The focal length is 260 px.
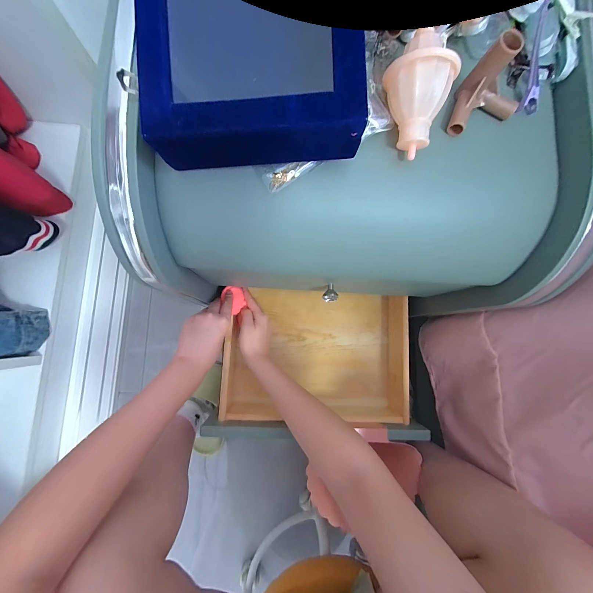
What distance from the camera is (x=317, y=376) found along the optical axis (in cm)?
52.6

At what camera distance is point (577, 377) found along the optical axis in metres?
0.284

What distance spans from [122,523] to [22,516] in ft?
0.299

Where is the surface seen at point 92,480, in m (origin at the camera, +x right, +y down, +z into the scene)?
(-0.180, 0.163, 0.233)

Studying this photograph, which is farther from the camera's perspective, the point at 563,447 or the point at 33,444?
the point at 33,444

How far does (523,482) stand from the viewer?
335 mm

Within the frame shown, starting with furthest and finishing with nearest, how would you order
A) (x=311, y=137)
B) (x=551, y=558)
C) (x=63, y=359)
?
1. (x=63, y=359)
2. (x=551, y=558)
3. (x=311, y=137)

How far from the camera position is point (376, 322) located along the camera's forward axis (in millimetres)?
551

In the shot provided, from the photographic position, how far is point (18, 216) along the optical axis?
18.28 inches

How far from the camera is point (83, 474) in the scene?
232 millimetres

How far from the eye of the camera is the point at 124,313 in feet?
2.085

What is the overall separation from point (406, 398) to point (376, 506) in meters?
0.255

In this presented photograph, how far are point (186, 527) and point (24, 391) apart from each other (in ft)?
1.498

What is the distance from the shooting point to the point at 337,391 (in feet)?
1.728

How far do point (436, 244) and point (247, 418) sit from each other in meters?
0.387

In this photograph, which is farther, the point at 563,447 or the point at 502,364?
the point at 502,364

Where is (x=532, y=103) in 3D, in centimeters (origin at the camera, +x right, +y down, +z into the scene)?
(21.6, -17.7, 24.2)

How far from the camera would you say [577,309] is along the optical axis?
11.09 inches

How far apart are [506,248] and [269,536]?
68.2cm

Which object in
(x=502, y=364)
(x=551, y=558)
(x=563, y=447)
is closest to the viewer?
(x=551, y=558)

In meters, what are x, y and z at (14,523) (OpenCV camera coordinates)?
(-0.210, 0.169, 0.196)

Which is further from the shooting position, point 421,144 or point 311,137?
point 421,144

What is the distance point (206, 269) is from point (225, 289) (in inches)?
5.51
